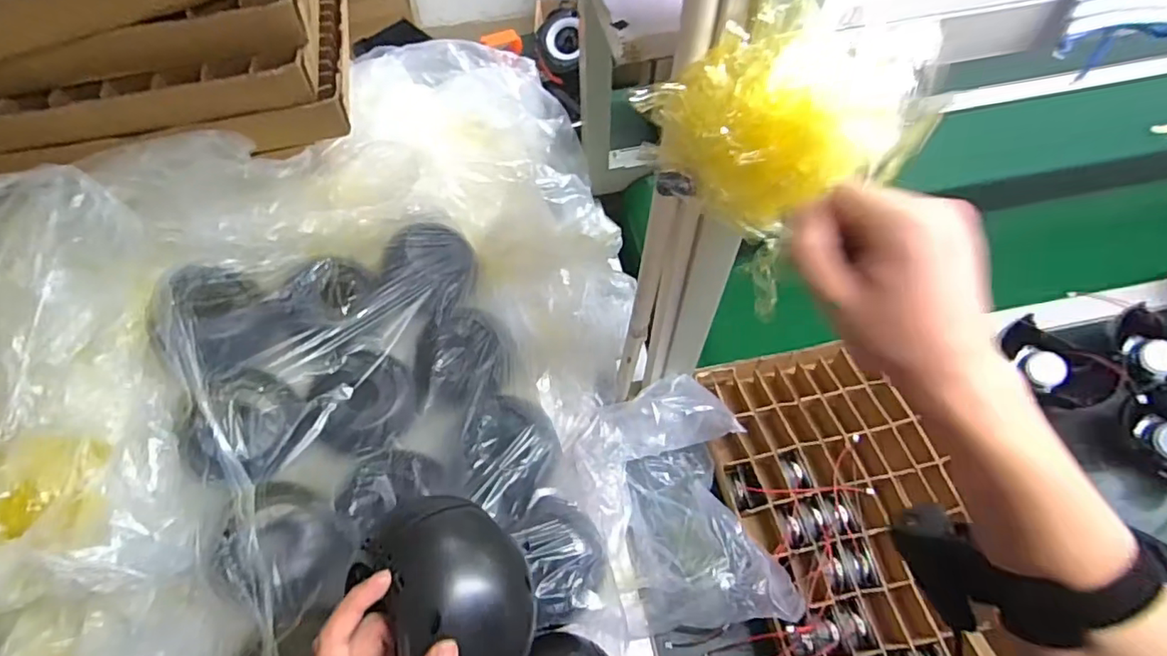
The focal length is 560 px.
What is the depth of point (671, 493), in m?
0.583
